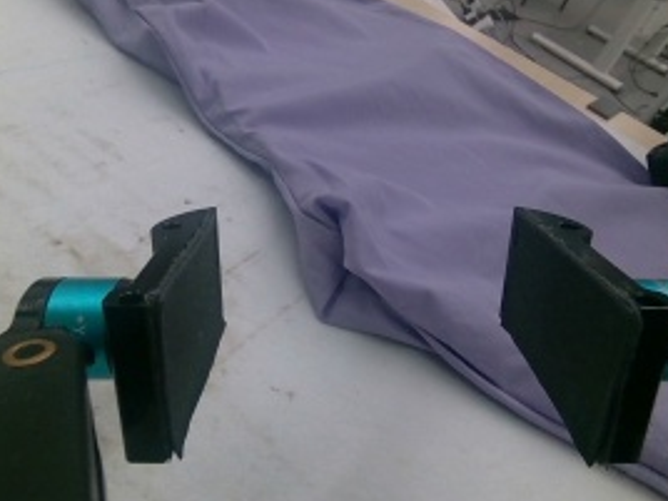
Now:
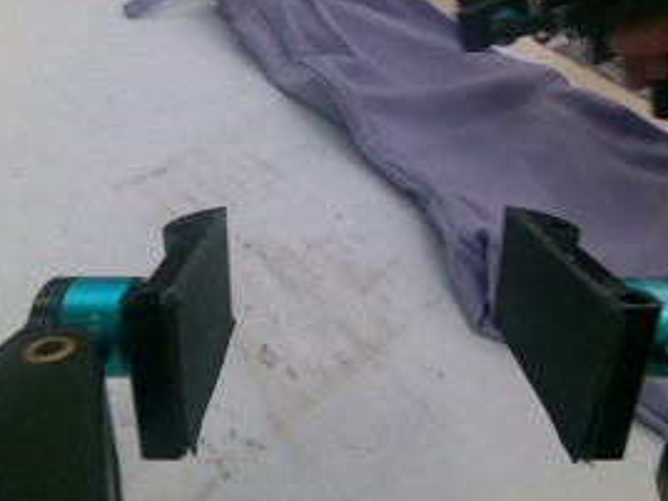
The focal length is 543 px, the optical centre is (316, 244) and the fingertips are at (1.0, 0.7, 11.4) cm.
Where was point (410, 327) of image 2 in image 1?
[265, 332]
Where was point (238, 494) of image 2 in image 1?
out of view
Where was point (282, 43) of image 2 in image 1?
out of view
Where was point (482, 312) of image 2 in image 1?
[329, 299]
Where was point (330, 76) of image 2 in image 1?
[168, 27]
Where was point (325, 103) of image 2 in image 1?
[162, 60]
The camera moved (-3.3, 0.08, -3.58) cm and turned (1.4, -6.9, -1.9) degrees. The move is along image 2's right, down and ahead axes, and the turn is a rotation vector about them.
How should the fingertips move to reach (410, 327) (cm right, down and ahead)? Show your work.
Same point in image 1: (265, 332)
Lens distortion: small
With the camera's turn undone = (265, 332) rotated by (-1.4, 6.9, 1.9) degrees = (327, 345)
Parallax in x = 327 - 410 = -83 px
Pixels from centre = 327 - 316 = 11 px
Depth = (focal length * move right - pixels from centre * move ahead) / parallax = (543 * (-3.3) - 11 * (-3.58)) / (-83) = (-1791.9 - (-39.38)) / (-83) = -1752.52 / (-83) = 21.1 cm
Right of the camera = (x - centre x) * depth / focal length = (410 - 316) * 21.1 / 543 = 3.7 cm
Down from the camera = (y - centre y) * depth / focal length = (327 - 244) * 21.1 / 543 = 3.2 cm
From the fingertips = (right, down, depth) - fingertips = (3.7, 3.2, 21.1) - (1.0, 0.7, 11.4) = (2.7, 2.5, 9.7) cm
Between the fingers? no
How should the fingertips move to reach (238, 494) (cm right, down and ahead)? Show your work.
Same point in image 1: out of view, so can't triangulate
Depth ~ 14.6 cm
Right of the camera = (x - centre x) * depth / focal length = (238 - 316) * 14.6 / 543 = -2.1 cm
Down from the camera = (y - centre y) * depth / focal length = (494 - 244) * 14.6 / 543 = 6.7 cm
From the fingertips = (right, down, depth) - fingertips = (-2.1, 6.7, 14.6) - (1.0, 0.7, 11.4) = (-3.1, 6.0, 3.2) cm
Between the fingers? no
